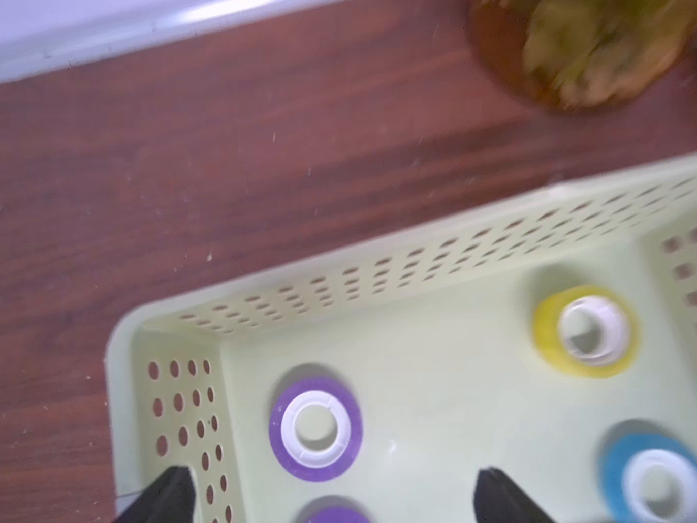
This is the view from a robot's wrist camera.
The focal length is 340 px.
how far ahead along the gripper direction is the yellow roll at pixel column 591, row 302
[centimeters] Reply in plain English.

Along the gripper's pointing direction, the yellow roll at pixel column 591, row 302 lies ahead of the fingertips by 10.8 cm.

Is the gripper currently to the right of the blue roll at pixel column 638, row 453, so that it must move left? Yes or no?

no

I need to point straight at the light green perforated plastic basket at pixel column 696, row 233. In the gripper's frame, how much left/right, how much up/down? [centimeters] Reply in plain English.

To center the light green perforated plastic basket at pixel column 696, row 233 on the tool axis, the gripper moves 19.8 cm right and 2.3 cm up.

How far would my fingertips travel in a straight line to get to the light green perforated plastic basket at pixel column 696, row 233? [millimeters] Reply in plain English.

The separation between the fingertips and the light green perforated plastic basket at pixel column 696, row 233 measures 231 mm.

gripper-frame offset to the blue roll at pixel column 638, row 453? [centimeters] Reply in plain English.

The TCP reaches the blue roll at pixel column 638, row 453 after a tool-frame translation of 16.4 cm right, 7.6 cm down and 6.2 cm forward.

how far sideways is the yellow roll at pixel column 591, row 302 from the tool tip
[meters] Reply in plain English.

To be in line with the yellow roll at pixel column 591, row 302, the fingertips should slide 0.148 m right.

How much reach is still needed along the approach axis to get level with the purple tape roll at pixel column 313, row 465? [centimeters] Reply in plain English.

In the pointing direction, the distance still to close between the jaws and the purple tape roll at pixel column 313, row 465 is 6.4 cm.

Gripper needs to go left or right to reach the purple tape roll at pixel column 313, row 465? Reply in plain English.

The purple tape roll at pixel column 313, row 465 is positioned to the gripper's left.

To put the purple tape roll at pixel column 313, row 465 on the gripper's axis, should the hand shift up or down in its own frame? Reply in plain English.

In the gripper's frame, pointing straight at the purple tape roll at pixel column 313, row 465 requires the gripper to move down.

